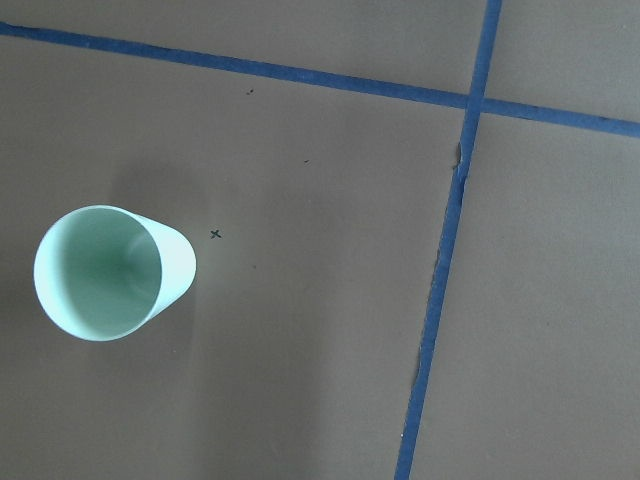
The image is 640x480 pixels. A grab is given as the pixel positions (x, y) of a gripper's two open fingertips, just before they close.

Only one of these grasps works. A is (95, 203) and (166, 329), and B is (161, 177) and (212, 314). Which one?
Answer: A

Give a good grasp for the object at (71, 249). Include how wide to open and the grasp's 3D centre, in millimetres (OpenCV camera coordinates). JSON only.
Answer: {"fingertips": [[111, 197], [135, 341]], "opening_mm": 90, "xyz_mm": [-122, 19, 285]}

